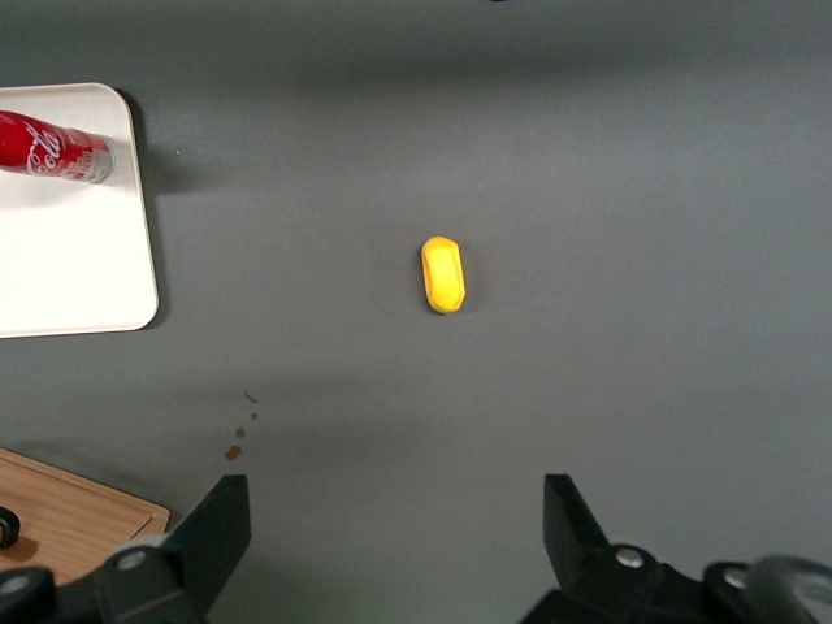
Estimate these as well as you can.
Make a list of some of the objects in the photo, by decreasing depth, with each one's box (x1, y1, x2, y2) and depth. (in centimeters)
1. white tray: [0, 83, 157, 338]; 56.0 cm
2. wooden cutting board: [0, 448, 169, 585]; 53.1 cm
3. yellow plastic object: [421, 237, 465, 313]; 52.1 cm
4. red soda can: [0, 110, 114, 183]; 43.2 cm

